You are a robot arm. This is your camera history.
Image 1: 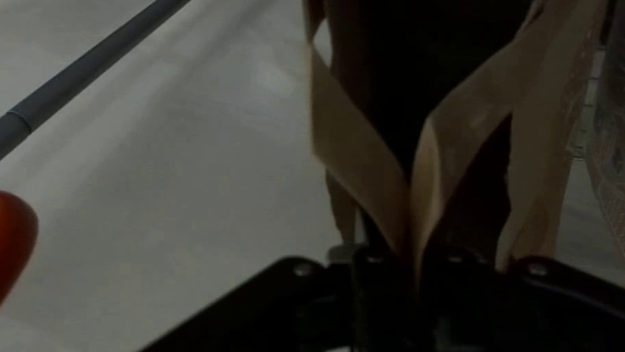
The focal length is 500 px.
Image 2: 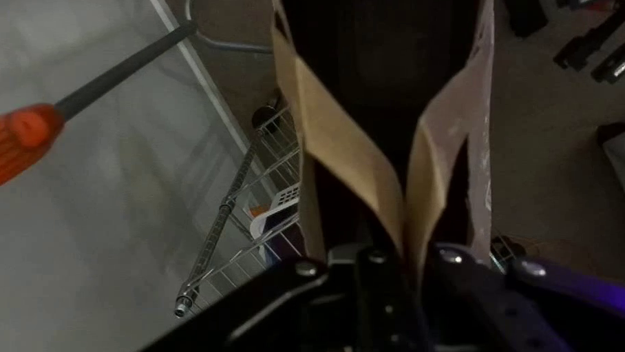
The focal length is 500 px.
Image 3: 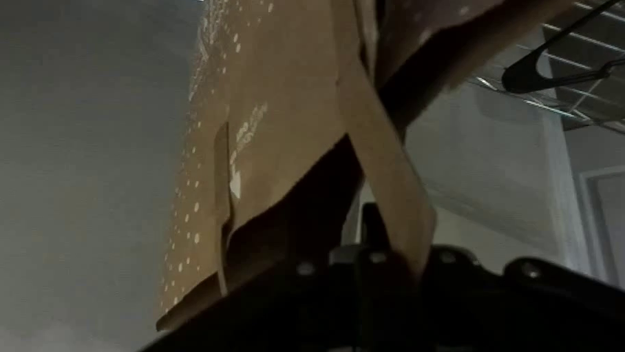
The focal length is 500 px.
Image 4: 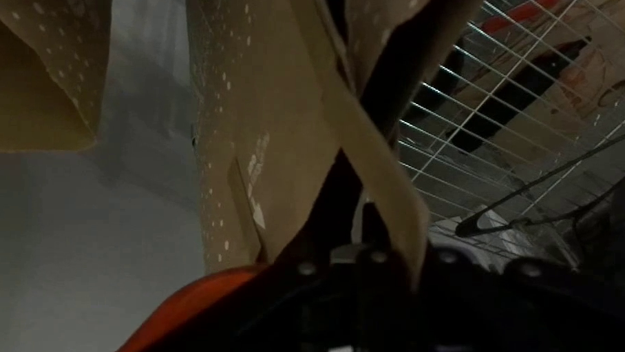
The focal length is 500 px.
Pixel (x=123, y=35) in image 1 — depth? The distance from the camera to pixel (x=123, y=35) in image 1 is 0.637 meters.
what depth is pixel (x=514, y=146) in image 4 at Looking through the camera, pixel (x=514, y=146) in image 4 is about 1.118 meters away.
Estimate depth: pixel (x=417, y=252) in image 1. The depth of pixel (x=417, y=252) in image 1 is 0.135 meters.
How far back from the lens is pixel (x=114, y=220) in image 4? Pixel (x=114, y=220) in image 4 has a depth from the camera of 0.635 meters.
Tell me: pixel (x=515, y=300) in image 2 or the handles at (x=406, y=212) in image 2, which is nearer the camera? Measured from the camera, the closer of pixel (x=515, y=300) in image 2 and the handles at (x=406, y=212) in image 2 is pixel (x=515, y=300) in image 2.
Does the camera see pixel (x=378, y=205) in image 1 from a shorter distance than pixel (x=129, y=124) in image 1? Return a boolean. true
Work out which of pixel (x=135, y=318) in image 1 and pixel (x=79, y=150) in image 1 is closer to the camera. Of the two, pixel (x=135, y=318) in image 1 and pixel (x=79, y=150) in image 1, the one nearest the camera is pixel (x=135, y=318) in image 1.
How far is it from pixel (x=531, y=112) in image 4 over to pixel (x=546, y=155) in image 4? The estimated distance from pixel (x=546, y=155) in image 4 to pixel (x=531, y=112) in image 4 is 0.137 meters.
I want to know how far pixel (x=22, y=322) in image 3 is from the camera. Pixel (x=22, y=322) in image 3 sits 0.447 meters from the camera.
